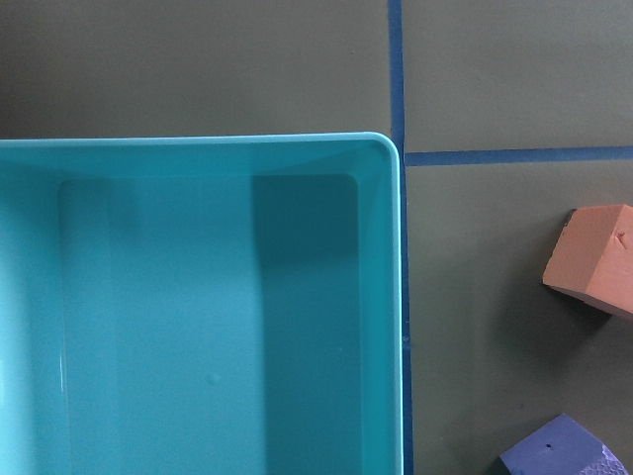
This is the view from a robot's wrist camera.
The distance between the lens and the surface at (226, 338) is 34.3 centimetres.
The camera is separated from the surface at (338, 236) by 34.1 centimetres.
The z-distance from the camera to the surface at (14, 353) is 30.0 centimetres.
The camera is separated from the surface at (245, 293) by 34.2 centimetres.
